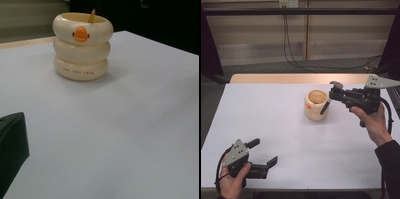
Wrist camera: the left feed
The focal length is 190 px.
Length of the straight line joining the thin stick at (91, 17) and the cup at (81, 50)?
That's roughly 52 mm.
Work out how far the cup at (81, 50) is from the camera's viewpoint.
I'd estimate 310 mm.
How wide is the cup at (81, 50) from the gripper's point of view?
98 mm, roughly.
